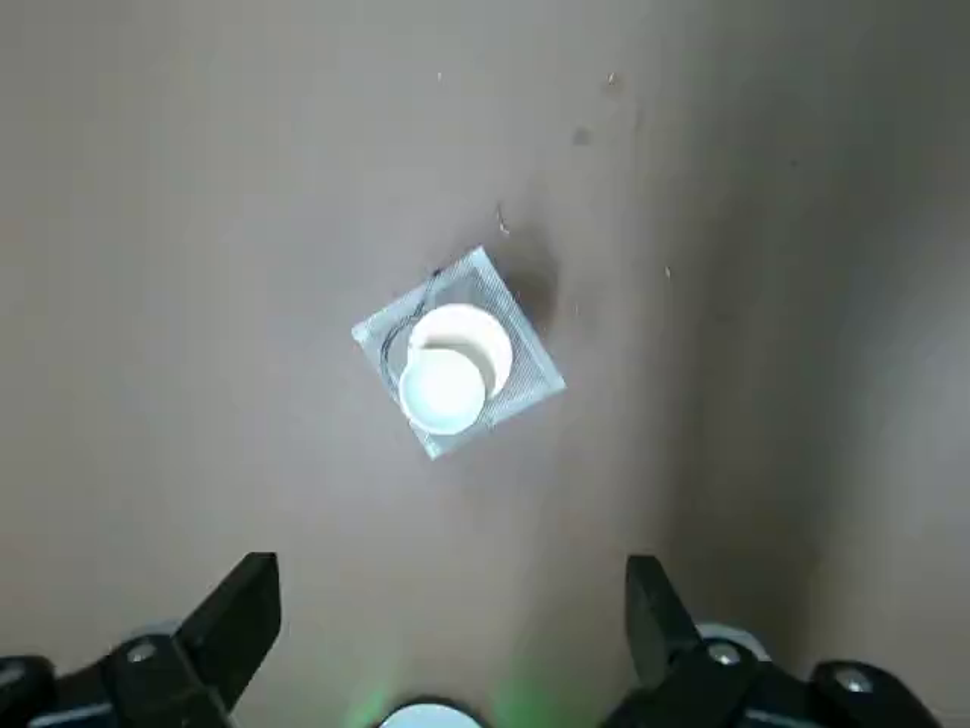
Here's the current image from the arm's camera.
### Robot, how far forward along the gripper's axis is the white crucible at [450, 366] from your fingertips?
28.8 cm.

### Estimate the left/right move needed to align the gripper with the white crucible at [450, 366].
Probably 2.4 cm to the left.

